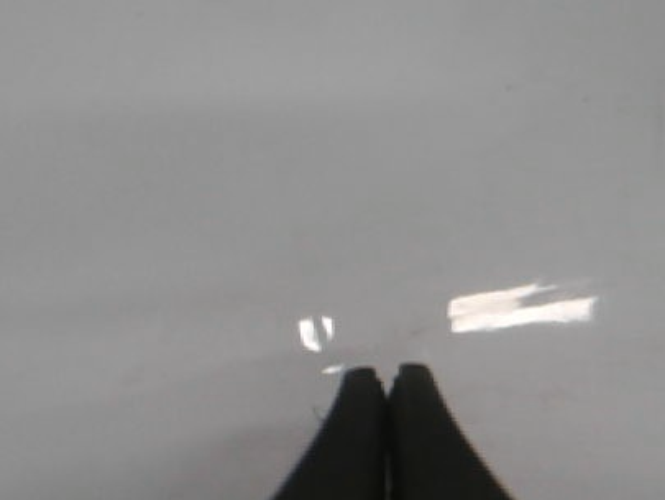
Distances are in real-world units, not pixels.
range pixel column 398, row 462 to pixel column 409, row 392: 0.013 m
range pixel column 366, row 459 to pixel column 386, row 397: 0.015 m
depth at pixel column 366, row 459: 0.088 m
pixel column 409, row 392 depth estimate: 0.103 m
nearer to lens (pixel column 334, row 495 / pixel column 386, row 397): Pixel column 334, row 495
pixel column 398, row 462 depth from viewpoint: 0.091 m
